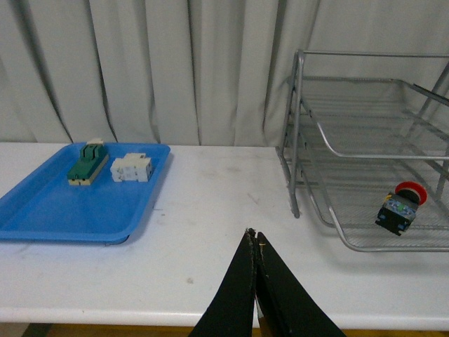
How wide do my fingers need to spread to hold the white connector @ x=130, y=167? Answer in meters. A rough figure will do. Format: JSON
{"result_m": 0.08}
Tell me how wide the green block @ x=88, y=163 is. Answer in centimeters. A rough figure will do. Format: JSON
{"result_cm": 6}
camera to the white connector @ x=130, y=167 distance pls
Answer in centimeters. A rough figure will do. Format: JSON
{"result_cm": 59}
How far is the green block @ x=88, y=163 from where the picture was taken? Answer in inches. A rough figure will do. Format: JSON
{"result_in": 24}
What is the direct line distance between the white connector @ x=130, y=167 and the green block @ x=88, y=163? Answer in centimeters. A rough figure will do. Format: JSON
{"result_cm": 10}
